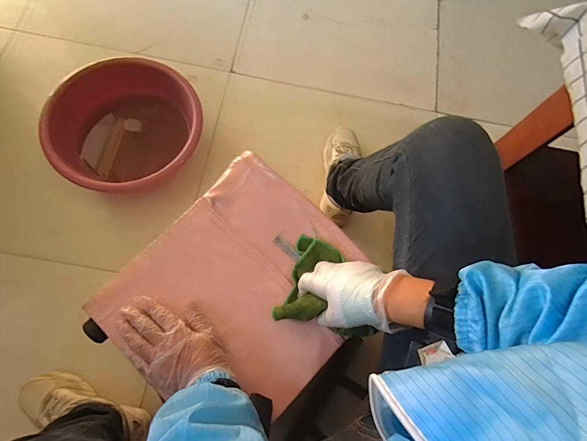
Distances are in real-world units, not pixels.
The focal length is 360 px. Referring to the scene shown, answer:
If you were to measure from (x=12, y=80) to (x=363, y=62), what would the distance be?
100.3 centimetres

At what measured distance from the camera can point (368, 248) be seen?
0.90 metres

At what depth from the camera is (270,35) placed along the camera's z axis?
111.9 centimetres

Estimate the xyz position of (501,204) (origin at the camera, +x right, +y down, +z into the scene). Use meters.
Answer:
(0.248, -0.019, 0.426)

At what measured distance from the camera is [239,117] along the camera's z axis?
0.99 metres

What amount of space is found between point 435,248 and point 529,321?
0.469 ft

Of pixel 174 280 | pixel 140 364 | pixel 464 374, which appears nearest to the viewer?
pixel 464 374

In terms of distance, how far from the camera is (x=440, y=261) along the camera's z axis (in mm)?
415

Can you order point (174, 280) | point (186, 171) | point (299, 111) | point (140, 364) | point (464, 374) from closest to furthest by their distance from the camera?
point (464, 374) → point (140, 364) → point (174, 280) → point (186, 171) → point (299, 111)

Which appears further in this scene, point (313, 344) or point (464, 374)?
point (313, 344)

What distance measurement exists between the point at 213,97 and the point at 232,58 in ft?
0.50

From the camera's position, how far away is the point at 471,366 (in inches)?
7.87

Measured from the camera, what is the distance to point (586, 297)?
0.27m

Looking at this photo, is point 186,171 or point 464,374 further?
point 186,171

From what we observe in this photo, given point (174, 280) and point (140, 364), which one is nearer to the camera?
point (140, 364)

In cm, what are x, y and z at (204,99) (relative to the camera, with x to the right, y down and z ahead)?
(-25.1, -34.2, 101.0)

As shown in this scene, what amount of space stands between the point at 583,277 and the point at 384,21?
1.07 m

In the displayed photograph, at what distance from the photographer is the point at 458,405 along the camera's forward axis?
0.19 metres

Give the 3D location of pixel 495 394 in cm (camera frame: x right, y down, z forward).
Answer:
(10.4, 8.9, 18.4)

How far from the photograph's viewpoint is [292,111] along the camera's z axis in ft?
3.34

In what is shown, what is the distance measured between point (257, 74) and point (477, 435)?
104.3 centimetres

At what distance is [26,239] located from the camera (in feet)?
2.78

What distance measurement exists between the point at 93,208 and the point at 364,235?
68.2 cm
